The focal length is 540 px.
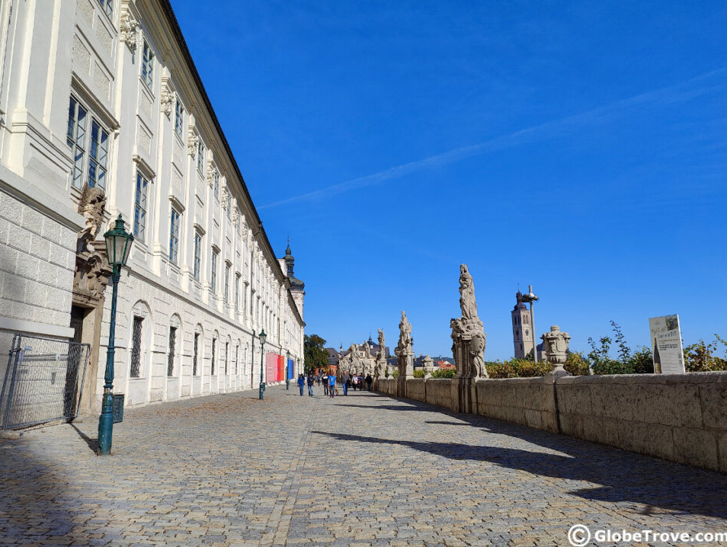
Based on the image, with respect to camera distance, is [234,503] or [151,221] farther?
[151,221]

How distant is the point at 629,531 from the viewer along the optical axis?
434cm

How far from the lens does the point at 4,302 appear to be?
9.21 metres

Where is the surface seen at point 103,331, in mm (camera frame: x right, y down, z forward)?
(-6888, 1524, 14279)

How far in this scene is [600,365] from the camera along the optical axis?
56.6ft

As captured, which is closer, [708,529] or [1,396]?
[708,529]

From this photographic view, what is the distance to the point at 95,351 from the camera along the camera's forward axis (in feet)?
45.8

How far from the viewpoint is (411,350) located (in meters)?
32.5

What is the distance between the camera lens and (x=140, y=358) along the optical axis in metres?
17.7

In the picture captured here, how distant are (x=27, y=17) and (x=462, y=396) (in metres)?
14.9

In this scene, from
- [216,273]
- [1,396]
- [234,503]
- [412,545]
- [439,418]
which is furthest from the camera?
[216,273]

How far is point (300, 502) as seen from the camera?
5.48 meters

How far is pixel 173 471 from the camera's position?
693 centimetres

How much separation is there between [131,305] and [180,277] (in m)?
6.30

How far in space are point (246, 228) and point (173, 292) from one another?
21.3m

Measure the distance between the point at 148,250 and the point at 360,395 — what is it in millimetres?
21139

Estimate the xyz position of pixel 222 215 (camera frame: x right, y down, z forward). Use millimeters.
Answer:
(-8269, -3424, 31737)

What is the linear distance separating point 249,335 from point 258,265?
9.98 m

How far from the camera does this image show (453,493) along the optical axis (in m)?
5.79

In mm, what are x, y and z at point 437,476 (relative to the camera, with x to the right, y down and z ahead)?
(912, 2522, 6713)

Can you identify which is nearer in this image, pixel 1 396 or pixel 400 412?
pixel 1 396

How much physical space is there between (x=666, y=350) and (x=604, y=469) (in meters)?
3.36

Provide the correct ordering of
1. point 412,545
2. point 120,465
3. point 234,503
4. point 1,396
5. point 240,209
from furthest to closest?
point 240,209
point 1,396
point 120,465
point 234,503
point 412,545
